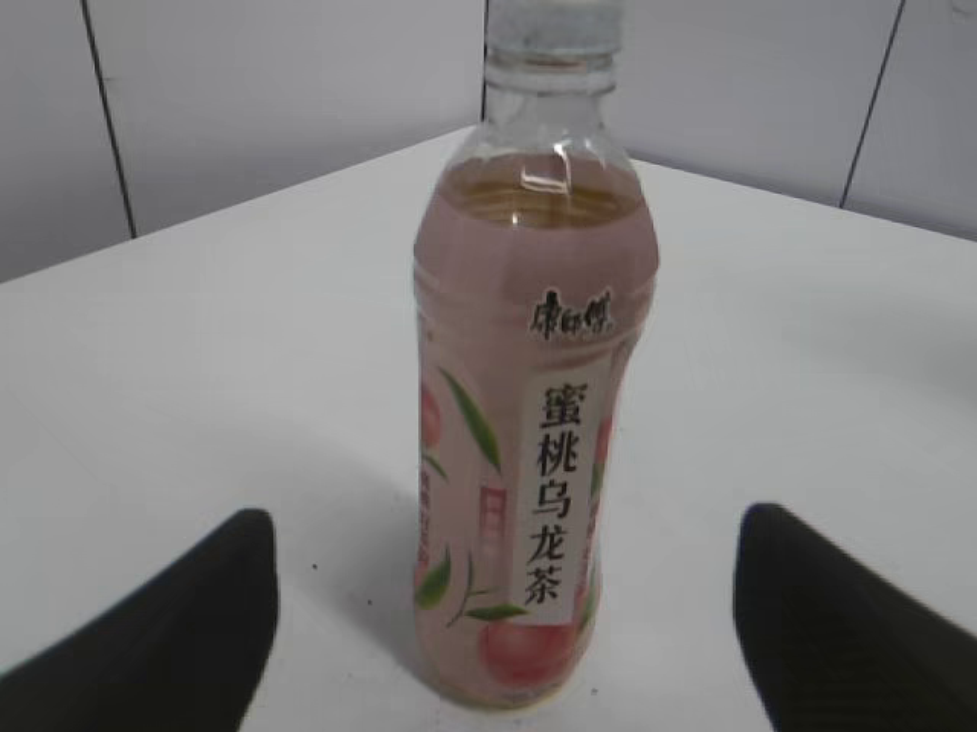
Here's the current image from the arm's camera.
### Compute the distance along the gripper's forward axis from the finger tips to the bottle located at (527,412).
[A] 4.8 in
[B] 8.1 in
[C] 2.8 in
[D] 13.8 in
[C] 2.8 in

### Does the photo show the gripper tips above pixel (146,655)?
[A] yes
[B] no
[A] yes

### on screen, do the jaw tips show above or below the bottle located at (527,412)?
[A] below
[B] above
[A] below

